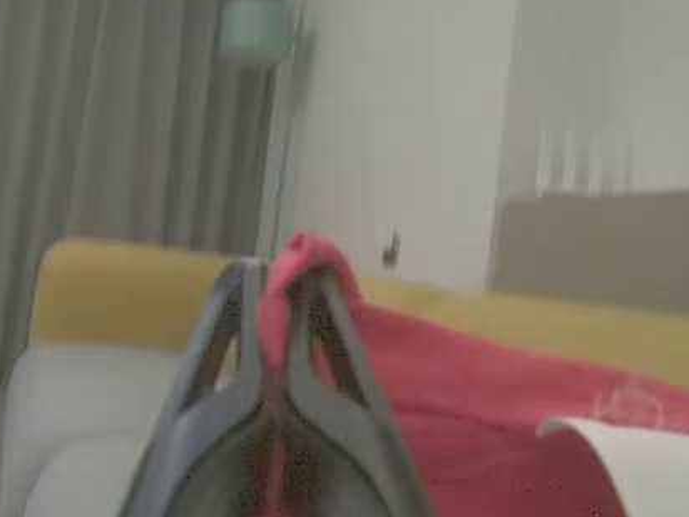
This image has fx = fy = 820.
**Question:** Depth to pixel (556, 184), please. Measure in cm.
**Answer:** Approx. 185.1 centimeters

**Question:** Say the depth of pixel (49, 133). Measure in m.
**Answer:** Approx. 3.269 meters

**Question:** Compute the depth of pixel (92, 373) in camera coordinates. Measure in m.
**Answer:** Approx. 1.885 meters

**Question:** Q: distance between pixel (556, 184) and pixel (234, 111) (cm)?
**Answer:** Approx. 203.3 centimeters

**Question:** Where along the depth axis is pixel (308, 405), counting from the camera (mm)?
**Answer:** Approx. 81 millimeters

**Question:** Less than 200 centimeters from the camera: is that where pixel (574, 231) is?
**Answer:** Yep

